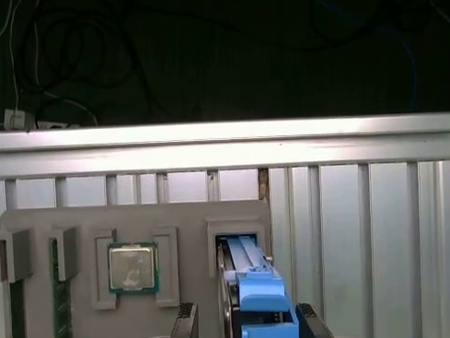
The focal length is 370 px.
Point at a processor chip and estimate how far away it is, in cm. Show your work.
Pixel: (132, 267)
Opposite edges: (109, 268), (157, 268)
Size in the image = 157 − 109 = 48 px
Actual size ≈ 3.5 cm
Distance from the camera = focal length × actual size / size in the image = 370 × 3.5 / 48 = 27.0 cm
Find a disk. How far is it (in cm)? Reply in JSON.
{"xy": [259, 320], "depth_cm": 13.1}
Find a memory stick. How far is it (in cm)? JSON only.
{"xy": [61, 302], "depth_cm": 25.8}
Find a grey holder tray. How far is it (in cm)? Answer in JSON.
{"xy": [41, 219], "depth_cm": 27.2}
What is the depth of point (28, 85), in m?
1.102
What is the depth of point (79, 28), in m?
1.093
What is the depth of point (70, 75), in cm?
109.8
